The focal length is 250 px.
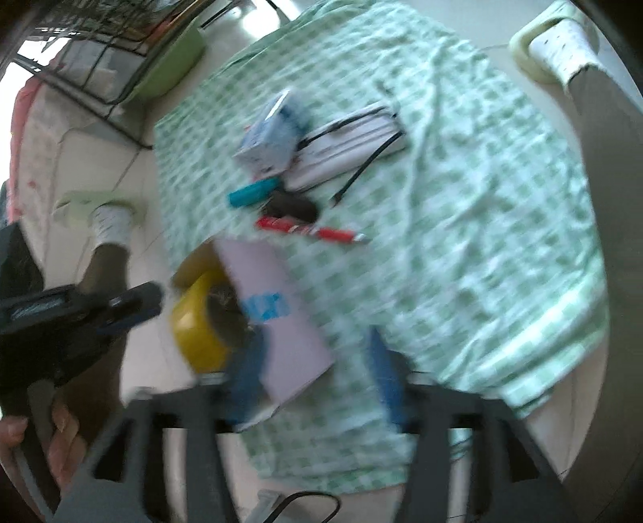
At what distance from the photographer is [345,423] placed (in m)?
0.233

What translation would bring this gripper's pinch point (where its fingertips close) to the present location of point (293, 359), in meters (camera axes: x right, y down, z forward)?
(-0.020, 0.035, 0.063)

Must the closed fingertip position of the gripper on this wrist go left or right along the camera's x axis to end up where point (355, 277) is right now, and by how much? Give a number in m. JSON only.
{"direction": "right", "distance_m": 0.037}

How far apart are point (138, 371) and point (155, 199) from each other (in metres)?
0.397

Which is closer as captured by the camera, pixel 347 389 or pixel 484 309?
pixel 484 309

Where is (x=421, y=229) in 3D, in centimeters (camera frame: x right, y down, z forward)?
(10.0, -3.9, 21.9)

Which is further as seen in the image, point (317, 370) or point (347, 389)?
point (347, 389)

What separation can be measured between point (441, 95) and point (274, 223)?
0.826ft

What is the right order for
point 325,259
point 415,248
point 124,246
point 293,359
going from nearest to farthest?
point 293,359
point 415,248
point 325,259
point 124,246

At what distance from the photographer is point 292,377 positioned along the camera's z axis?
6.98 inches

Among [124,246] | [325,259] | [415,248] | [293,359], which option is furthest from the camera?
[124,246]

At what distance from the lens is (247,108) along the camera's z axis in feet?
1.046

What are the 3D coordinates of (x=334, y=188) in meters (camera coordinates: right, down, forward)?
(0.018, -0.089, 0.257)

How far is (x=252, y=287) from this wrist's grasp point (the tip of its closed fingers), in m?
0.094

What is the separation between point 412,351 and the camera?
0.714ft

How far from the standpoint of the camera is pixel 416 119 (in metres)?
0.214

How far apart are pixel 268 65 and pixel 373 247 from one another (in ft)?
1.177

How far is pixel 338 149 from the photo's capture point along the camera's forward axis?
0.241 metres

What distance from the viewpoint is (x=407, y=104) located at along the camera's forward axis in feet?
0.721

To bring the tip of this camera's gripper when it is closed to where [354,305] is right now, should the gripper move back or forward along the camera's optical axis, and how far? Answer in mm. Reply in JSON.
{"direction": "forward", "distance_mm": 115}

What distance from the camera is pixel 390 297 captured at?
0.757 feet

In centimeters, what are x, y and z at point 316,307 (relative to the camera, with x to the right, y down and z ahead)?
(-0.1, 3.9, 25.7)

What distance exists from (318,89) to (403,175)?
0.180 m

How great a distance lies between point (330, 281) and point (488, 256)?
163 mm

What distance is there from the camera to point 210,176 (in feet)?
1.116

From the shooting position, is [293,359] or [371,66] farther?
[371,66]

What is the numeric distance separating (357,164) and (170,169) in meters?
0.372
